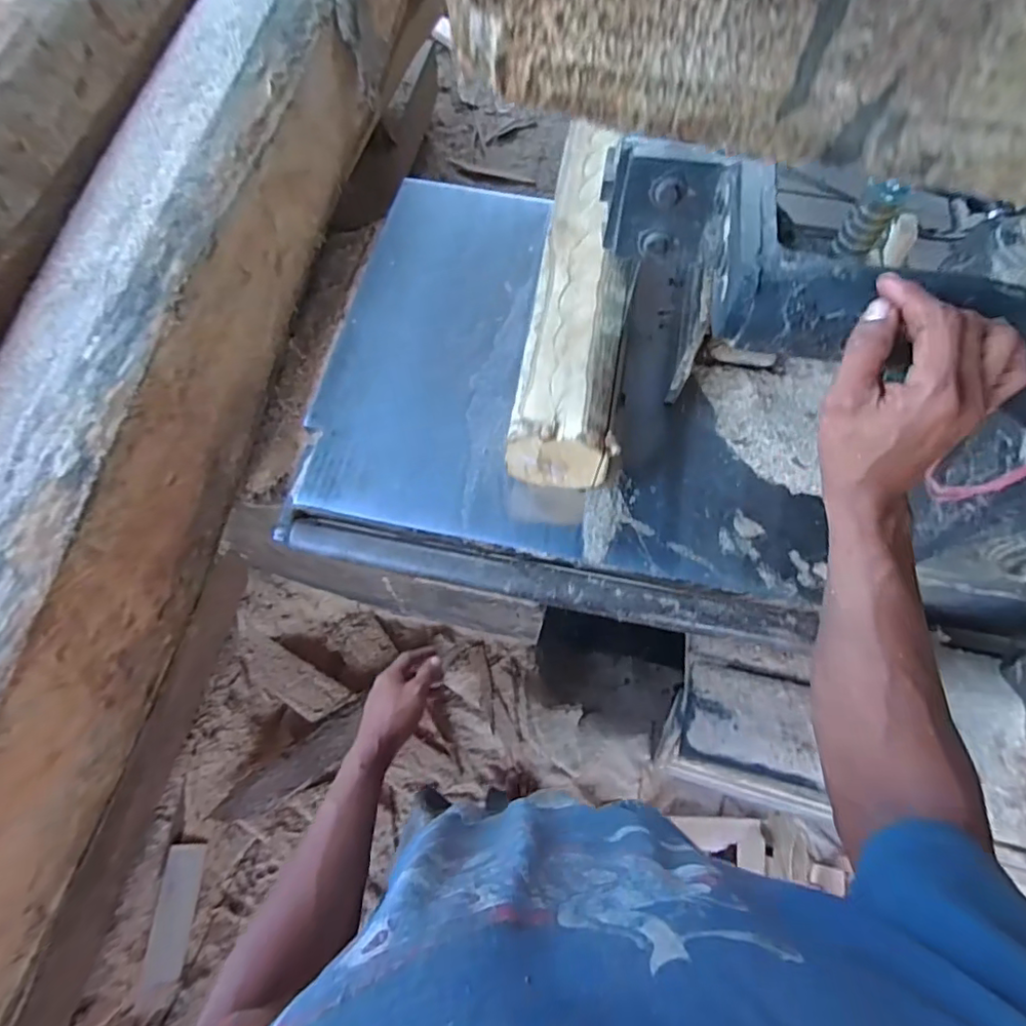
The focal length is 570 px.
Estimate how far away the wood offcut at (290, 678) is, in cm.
134.9
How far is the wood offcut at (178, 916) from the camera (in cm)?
120.0
